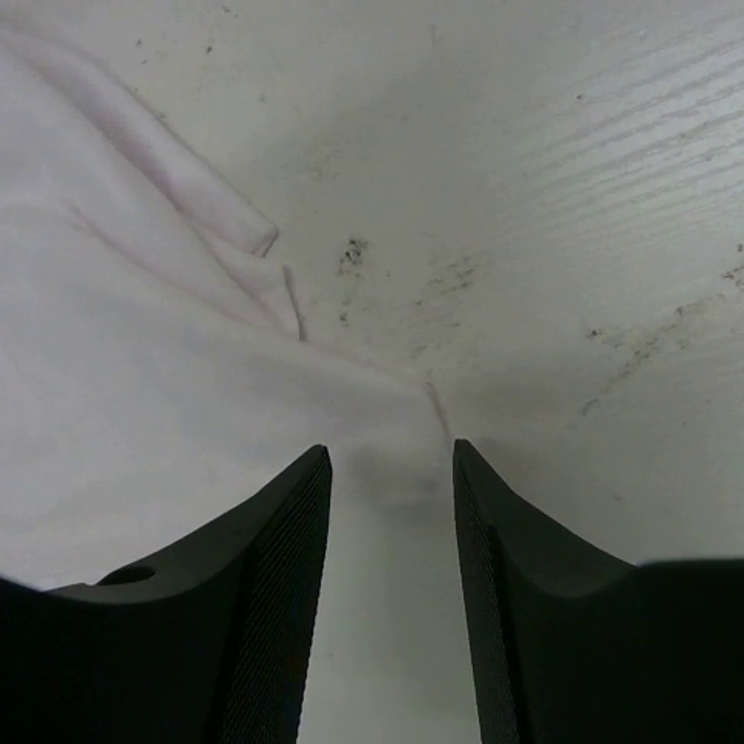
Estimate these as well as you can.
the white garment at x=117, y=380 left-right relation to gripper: Left.
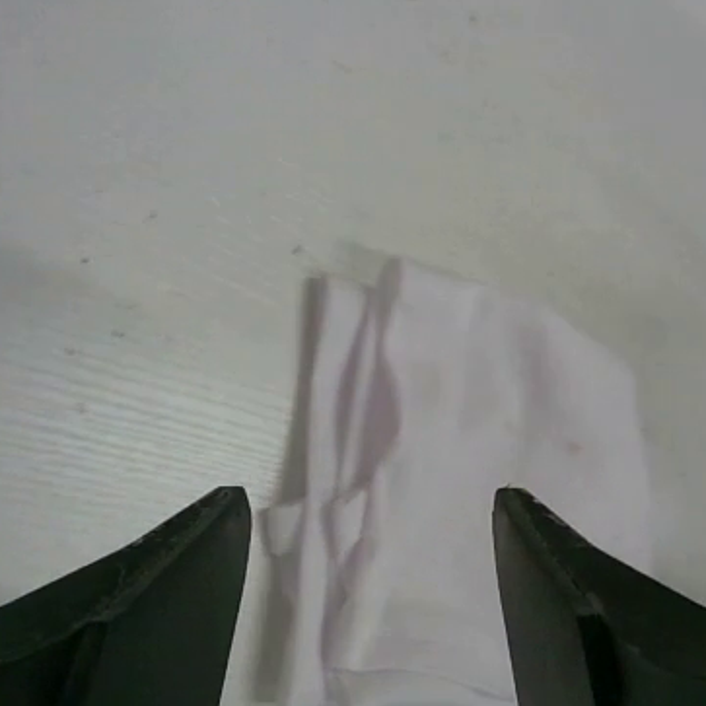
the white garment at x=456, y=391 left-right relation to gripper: Right.
